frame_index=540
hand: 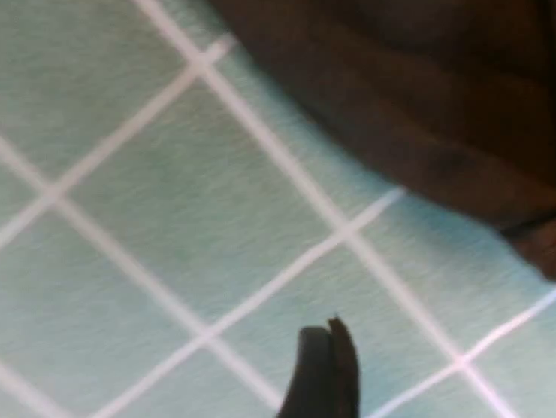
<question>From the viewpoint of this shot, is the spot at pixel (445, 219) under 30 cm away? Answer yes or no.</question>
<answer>yes</answer>
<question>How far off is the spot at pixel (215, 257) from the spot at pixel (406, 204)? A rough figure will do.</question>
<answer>4 cm or so.</answer>
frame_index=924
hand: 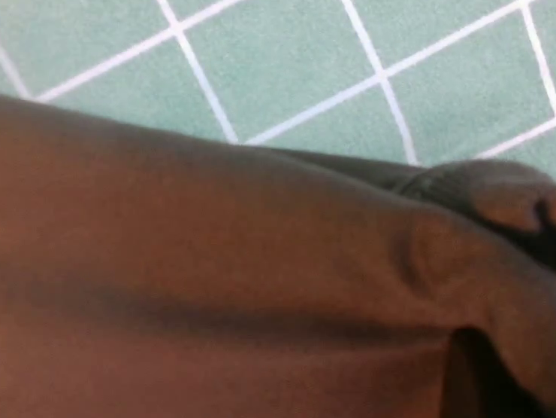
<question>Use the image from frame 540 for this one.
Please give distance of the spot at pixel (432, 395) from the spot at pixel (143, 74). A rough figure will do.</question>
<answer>That's roughly 10 cm.</answer>
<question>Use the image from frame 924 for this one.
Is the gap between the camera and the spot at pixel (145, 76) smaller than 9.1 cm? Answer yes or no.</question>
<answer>no</answer>
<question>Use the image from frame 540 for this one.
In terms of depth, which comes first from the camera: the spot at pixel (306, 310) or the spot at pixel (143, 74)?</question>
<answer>The spot at pixel (143, 74) is in front.</answer>
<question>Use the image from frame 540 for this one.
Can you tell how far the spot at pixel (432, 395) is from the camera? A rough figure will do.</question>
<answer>Around 17 cm.</answer>
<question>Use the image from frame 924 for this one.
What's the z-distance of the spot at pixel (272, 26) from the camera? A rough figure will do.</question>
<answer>It's roughly 19 cm from the lens.</answer>
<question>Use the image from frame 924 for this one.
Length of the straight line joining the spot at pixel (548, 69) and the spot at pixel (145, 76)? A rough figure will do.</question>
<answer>Just about 12 cm.</answer>
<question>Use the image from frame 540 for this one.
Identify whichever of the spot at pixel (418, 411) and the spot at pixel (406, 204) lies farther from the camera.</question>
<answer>That's the spot at pixel (418, 411).</answer>
